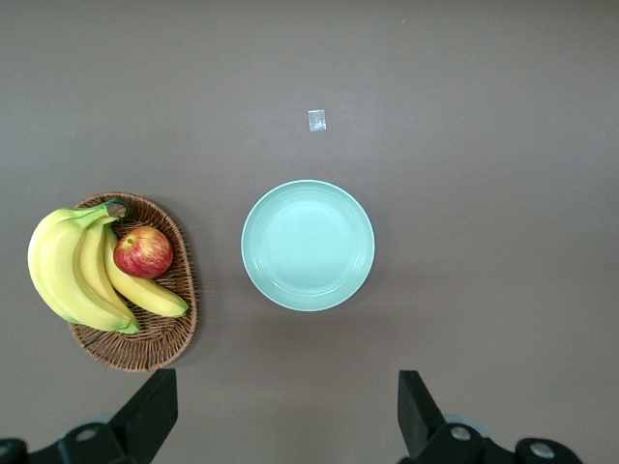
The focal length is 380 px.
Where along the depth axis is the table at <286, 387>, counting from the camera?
60.9 centimetres

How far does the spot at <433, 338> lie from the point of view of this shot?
59.0 centimetres

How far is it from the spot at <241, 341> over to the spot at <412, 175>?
37.4 centimetres

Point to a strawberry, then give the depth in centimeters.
strawberry not found

